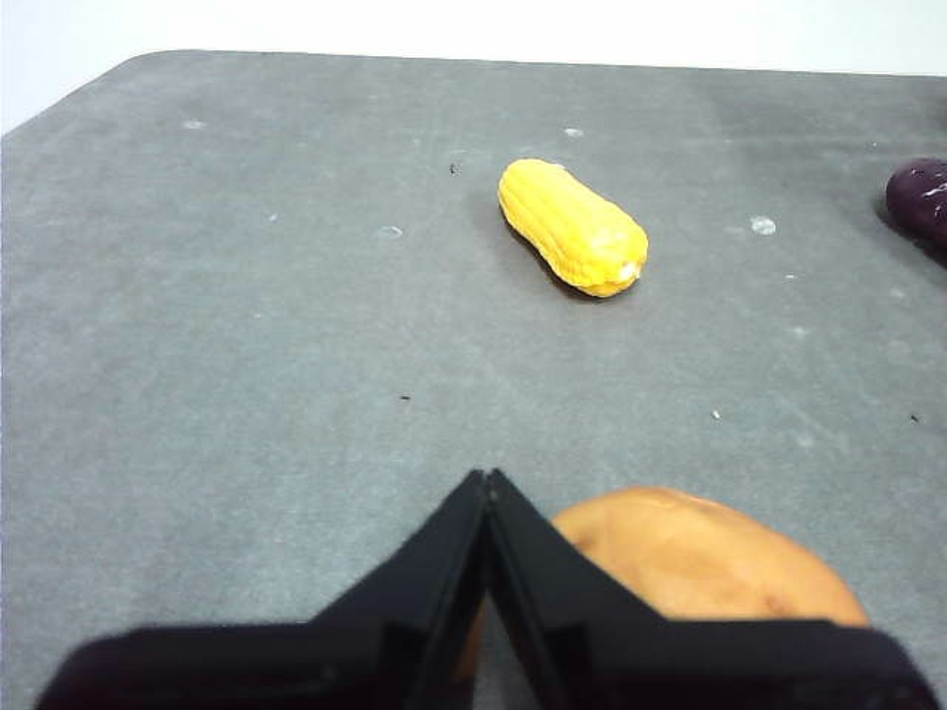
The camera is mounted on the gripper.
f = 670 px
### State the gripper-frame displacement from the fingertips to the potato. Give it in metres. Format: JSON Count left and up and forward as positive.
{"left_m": -0.042, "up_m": -0.016, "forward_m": 0.010}

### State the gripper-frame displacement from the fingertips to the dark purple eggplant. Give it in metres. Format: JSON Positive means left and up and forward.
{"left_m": -0.255, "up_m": 0.018, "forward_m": 0.298}

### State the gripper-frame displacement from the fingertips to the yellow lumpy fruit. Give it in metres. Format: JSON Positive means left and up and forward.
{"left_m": -0.045, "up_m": 0.014, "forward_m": 0.238}

